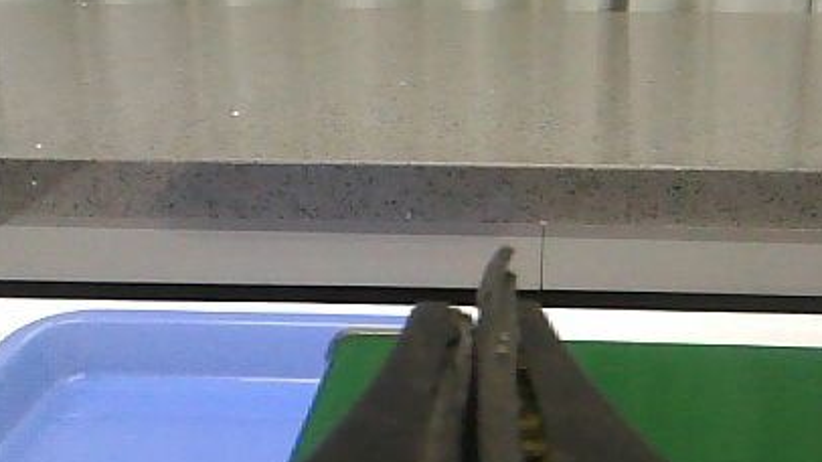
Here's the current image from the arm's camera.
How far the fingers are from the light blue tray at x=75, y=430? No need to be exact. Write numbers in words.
Forty-two centimetres
